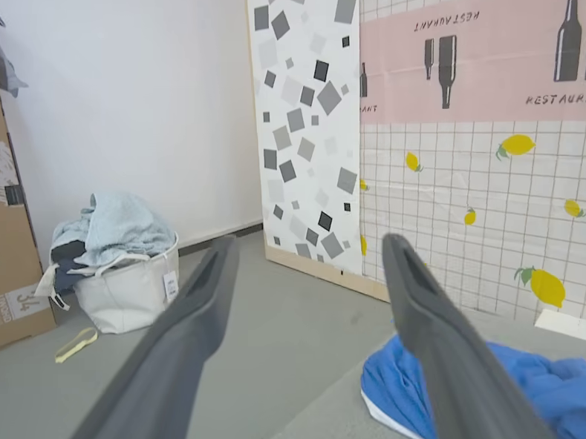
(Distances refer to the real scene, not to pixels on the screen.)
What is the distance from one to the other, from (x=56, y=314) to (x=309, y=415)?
144.7 centimetres

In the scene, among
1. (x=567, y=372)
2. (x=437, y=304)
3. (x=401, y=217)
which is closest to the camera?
(x=437, y=304)

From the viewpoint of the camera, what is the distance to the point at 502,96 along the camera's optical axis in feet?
2.851

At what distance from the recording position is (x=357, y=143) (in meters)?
1.197

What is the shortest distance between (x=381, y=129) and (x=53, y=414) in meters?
1.229

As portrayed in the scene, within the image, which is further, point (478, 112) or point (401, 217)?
point (401, 217)

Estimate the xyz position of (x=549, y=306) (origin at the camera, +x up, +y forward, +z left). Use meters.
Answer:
(-0.225, 0.909, -0.662)

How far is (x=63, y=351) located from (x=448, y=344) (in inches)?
57.27

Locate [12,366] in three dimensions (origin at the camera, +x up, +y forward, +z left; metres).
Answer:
(-0.479, 1.137, 0.908)

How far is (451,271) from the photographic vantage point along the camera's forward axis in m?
1.080

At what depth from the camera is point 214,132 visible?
6.094 ft

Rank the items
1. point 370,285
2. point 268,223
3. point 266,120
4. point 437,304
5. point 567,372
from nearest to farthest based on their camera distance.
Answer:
point 437,304, point 567,372, point 370,285, point 266,120, point 268,223

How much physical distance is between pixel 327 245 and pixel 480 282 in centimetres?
57.0

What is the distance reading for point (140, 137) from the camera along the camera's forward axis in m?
1.622

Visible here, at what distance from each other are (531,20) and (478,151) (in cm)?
31.3

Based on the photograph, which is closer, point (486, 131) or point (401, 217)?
point (486, 131)

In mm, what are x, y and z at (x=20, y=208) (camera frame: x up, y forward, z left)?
(38, 1165, 894)

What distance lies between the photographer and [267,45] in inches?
53.72

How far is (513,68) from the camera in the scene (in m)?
0.838

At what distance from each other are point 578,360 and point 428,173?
0.785 metres

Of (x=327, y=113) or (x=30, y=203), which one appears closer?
(x=327, y=113)

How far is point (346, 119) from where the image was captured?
120.1 centimetres

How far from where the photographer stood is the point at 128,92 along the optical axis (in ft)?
5.098
